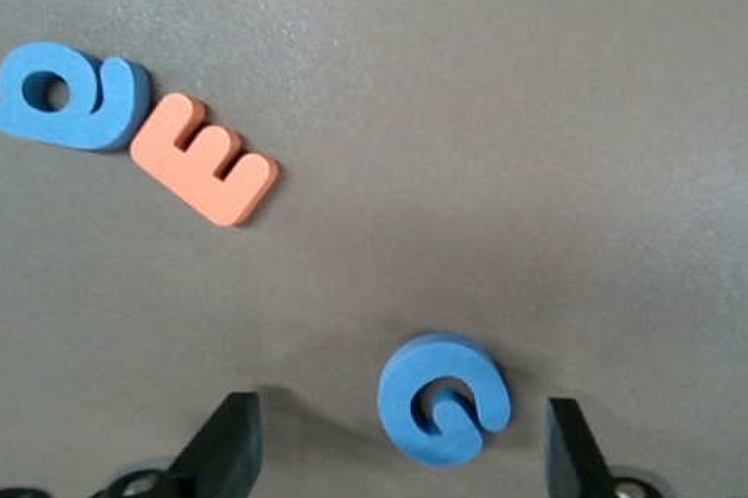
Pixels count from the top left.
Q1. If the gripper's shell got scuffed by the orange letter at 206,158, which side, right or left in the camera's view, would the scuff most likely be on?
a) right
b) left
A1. b

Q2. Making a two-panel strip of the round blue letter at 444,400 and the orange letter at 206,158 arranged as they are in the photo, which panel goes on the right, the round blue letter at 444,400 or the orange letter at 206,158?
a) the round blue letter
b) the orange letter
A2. a

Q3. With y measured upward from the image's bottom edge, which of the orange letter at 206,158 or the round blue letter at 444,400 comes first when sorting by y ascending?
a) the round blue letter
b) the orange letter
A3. a

